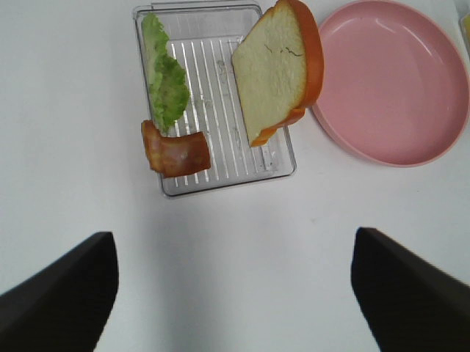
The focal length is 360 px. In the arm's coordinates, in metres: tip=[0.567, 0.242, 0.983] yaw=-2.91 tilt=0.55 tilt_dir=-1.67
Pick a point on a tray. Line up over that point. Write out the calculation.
Tray: at (206, 31)
Where the gripper would land: (177, 228)
Gap right in the image ≈ 0.024 m
Gap up in the image ≈ 0.221 m
Image right, in the arm's axes = (cos(yaw), sin(yaw)) = (cos(-2.91), sin(-2.91)) = (-0.973, -0.230)
Image up, in the arm's axes = (-sin(yaw), cos(yaw)) = (0.230, -0.973)
Move = gap right × image right + gap up × image up = 0.024 × (-0.973, -0.230) + 0.221 × (0.230, -0.973) = (0.027, -0.221) m
Goal = tip + move = (0.567, 0.242) + (0.027, -0.221) = (0.594, 0.021) m
Length of the move = √(0.027² + (-0.221)²) = 0.223 m
Lined up before moving (within 0.02 m)? 0.223 ≥ 0.02, so no
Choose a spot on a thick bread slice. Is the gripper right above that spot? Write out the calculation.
Thick bread slice: at (277, 60)
Where the gripper would land: (177, 228)
Gap right in the image ≈ 0.075 m
Gap up in the image ≈ 0.150 m
Image right, in the arm's axes = (cos(yaw), sin(yaw)) = (cos(-2.91), sin(-2.91)) = (-0.973, -0.230)
Image up, in the arm's axes = (-sin(yaw), cos(yaw)) = (0.230, -0.973)
Move = gap right × image right + gap up × image up = 0.075 × (-0.973, -0.230) + 0.150 × (0.230, -0.973) = (-0.038, -0.163) m
Goal = tip + move = (0.567, 0.242) + (-0.038, -0.163) = (0.529, 0.079) m
Length of the move = √((-0.038)² + (-0.163)²) = 0.167 m
Lined up (within 0.02 m)? 0.167 ≥ 0.02, so no
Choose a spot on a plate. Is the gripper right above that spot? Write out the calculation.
Plate: at (392, 104)
Where the gripper would land: (177, 228)
Gap right in the image ≈ 0.255 m
Gap up in the image ≈ 0.153 m
Image right, in the arm's axes = (cos(yaw), sin(yaw)) = (cos(-2.91), sin(-2.91)) = (-0.973, -0.230)
Image up, in the arm's axes = (-sin(yaw), cos(yaw)) = (0.230, -0.973)
Move = gap right × image right + gap up × image up = 0.255 × (-0.973, -0.230) + 0.153 × (0.230, -0.973) = (-0.213, -0.208) m
Goal = tip + move = (0.567, 0.242) + (-0.213, -0.208) = (0.354, 0.034) m
Length of the move = √((-0.213)² + (-0.208)²) = 0.298 m
Lined up (within 0.02 m)? 0.298 ≥ 0.02, so no
